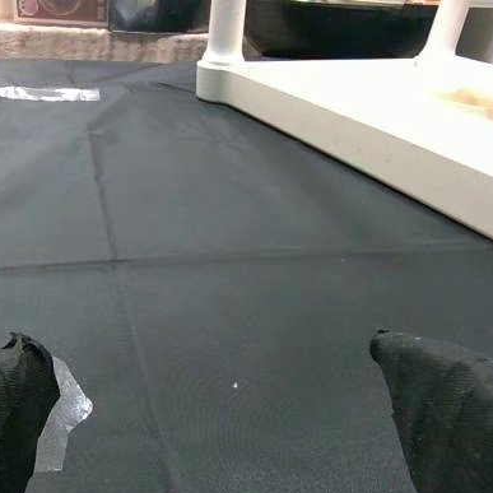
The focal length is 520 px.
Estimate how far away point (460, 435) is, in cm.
7.7
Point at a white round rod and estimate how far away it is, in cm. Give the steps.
Location: (224, 43)
Endpoints: (209, 31), (242, 32)
Size in the image = sqrt((242 - 209)^2 + (32 - 31)^2) = 33 px
True size ≈ 3.6 cm
Distance from the camera = focal length * true size / size in the image = 520 * 3.6 / 33 = 56.7 cm
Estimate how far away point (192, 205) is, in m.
0.337
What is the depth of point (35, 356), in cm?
9.3
